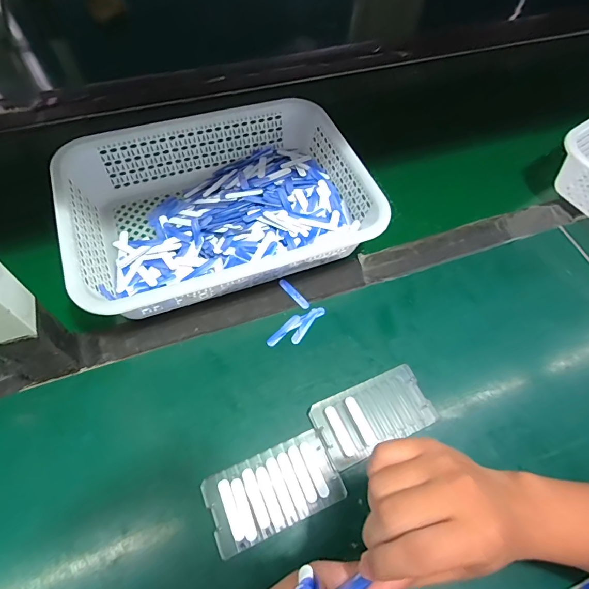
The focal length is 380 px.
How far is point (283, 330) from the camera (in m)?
0.446
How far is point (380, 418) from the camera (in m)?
0.398
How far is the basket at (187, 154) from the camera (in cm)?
49.5
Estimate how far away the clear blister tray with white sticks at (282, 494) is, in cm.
36.3
